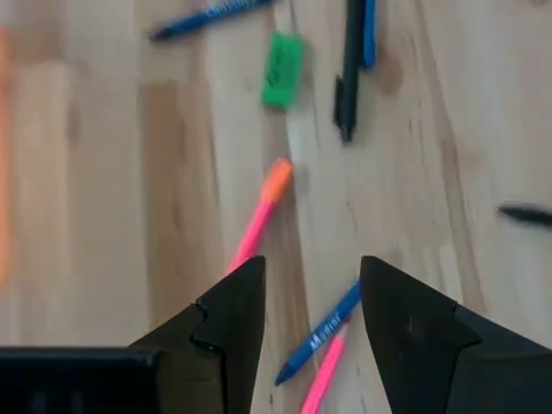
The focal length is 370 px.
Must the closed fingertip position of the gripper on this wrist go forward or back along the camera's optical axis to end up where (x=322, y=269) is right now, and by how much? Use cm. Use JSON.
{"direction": "forward", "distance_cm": 10.4}

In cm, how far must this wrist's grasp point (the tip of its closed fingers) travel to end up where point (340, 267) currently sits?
10.8

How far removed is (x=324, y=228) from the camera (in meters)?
0.22

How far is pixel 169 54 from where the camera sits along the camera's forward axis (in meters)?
0.24

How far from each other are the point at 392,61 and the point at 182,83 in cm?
13.3

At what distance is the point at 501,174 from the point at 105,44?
25.9 centimetres

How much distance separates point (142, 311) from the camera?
210 mm

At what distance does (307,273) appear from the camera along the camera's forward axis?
8.37 inches

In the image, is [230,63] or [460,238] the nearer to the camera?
[460,238]

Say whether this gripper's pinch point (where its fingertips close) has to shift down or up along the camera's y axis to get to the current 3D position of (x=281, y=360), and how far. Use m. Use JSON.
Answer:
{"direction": "down", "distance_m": 0.065}

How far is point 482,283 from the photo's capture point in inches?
8.27

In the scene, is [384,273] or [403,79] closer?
[384,273]

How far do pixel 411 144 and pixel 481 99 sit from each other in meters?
0.06

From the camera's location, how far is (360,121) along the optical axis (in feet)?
0.74

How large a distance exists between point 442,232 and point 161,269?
164mm

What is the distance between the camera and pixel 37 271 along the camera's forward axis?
21.5 centimetres

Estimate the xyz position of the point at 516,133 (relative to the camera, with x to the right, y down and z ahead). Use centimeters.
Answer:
(14.9, -4.5, 22.5)

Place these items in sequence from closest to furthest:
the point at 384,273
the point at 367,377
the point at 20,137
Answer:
1. the point at 384,273
2. the point at 367,377
3. the point at 20,137

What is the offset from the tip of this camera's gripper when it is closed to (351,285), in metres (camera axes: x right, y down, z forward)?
(0.030, 0.025, 0.102)

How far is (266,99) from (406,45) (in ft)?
0.32

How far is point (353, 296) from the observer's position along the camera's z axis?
20.7 centimetres

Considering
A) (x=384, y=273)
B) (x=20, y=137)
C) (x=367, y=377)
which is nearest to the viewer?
(x=384, y=273)

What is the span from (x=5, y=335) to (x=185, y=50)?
19.7 centimetres

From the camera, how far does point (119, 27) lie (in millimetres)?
240

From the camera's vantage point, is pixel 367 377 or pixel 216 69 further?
pixel 216 69

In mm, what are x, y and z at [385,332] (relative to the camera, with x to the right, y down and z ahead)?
(25, 29, 84)

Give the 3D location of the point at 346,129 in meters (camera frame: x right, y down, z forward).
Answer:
(0.042, -0.046, 0.221)
